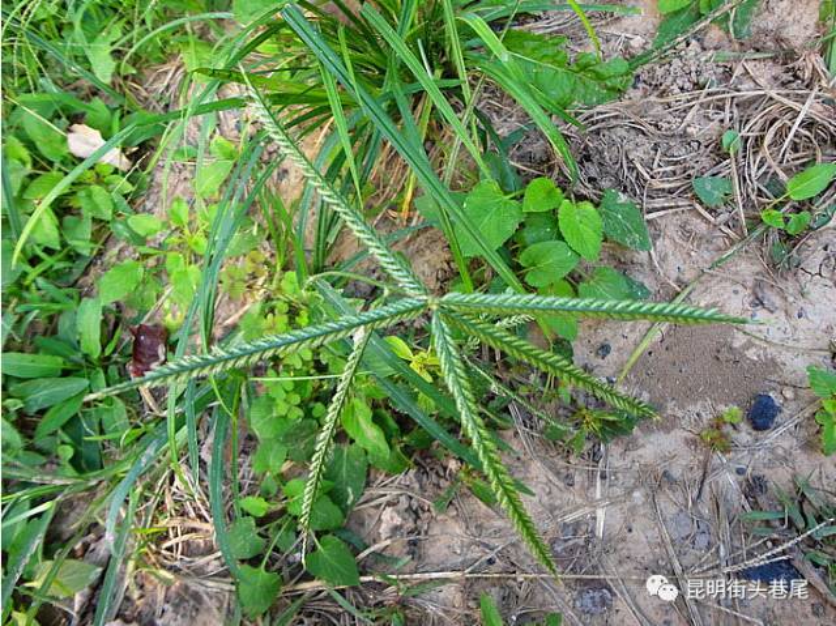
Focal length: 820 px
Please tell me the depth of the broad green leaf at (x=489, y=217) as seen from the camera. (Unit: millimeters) 277
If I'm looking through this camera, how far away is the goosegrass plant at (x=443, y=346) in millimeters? 182
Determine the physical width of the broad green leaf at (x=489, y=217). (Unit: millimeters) 19
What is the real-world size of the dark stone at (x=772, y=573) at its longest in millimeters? 19
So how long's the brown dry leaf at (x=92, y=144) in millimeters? 31
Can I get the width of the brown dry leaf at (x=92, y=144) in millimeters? 12
